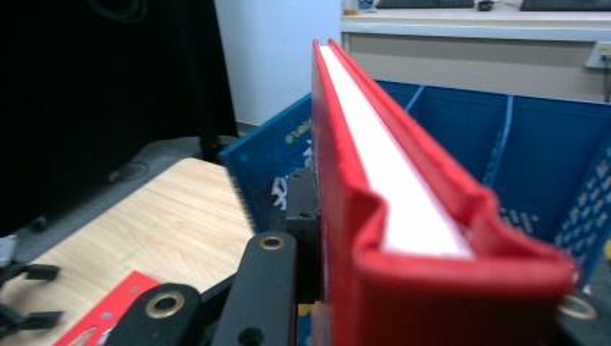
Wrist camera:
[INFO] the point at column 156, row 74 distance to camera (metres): 1.67
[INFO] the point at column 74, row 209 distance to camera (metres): 1.61
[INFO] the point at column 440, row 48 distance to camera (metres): 1.31
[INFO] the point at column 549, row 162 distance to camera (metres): 0.31
